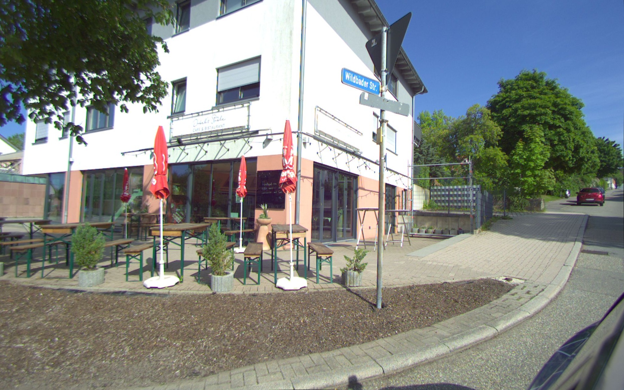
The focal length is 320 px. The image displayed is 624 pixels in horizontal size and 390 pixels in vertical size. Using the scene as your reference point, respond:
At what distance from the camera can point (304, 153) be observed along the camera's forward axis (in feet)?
30.3

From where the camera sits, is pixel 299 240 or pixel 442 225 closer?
pixel 299 240

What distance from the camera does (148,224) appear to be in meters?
11.3

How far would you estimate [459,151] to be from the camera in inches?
984

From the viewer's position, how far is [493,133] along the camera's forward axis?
25.3 m

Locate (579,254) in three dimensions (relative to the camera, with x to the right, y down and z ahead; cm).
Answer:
(603, 134, 715)

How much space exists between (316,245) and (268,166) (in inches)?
107

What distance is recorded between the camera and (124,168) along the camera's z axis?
1284 centimetres

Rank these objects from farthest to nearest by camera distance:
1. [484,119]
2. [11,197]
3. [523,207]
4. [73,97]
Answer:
[11,197], [484,119], [523,207], [73,97]

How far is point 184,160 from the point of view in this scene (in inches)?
425

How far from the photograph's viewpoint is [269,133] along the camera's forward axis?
307 inches

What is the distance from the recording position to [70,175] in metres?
15.1

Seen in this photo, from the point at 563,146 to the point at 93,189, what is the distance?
30.9 meters

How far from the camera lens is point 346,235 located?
13911 millimetres

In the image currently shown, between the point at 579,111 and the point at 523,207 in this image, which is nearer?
the point at 523,207

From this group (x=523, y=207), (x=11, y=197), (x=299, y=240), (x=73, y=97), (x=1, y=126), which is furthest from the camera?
(x=11, y=197)

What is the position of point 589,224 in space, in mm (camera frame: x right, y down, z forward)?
(10697, 1228, 12277)

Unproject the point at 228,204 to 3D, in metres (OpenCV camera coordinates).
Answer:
(-2.40, 0.39, 9.81)

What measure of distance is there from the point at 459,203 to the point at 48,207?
82.6ft

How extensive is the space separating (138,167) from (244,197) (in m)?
6.86

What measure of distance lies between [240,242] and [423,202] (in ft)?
54.3

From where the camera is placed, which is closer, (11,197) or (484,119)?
(484,119)

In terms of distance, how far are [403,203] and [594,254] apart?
1011 cm
